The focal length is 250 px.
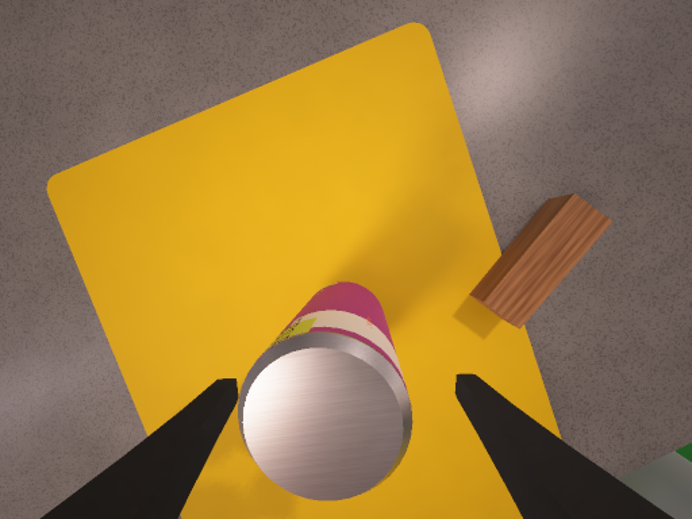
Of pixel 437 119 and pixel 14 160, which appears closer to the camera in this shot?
pixel 437 119

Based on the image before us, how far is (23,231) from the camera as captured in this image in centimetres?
22.7

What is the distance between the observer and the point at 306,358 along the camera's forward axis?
8.8 cm

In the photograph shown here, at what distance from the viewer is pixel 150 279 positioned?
22.0 cm

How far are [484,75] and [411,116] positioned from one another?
0.06 meters

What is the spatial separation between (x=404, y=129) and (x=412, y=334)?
0.17 meters

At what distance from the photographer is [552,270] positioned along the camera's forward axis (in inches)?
6.85

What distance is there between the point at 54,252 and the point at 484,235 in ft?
1.23

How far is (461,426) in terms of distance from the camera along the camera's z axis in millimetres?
212

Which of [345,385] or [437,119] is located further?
[437,119]

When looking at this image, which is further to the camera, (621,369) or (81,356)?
(81,356)

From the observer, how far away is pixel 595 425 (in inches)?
8.16

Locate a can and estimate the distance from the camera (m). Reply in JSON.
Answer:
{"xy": [329, 399], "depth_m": 0.089}

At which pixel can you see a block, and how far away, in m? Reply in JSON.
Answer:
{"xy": [539, 258], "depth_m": 0.174}

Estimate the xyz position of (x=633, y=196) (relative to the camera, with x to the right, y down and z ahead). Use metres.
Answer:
(0.221, -0.048, 0.193)

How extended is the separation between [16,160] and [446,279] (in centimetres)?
38.8

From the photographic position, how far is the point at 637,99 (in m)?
0.19

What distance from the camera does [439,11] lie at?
192 mm

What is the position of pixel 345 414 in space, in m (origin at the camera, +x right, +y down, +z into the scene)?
(0.000, 0.055, 0.089)
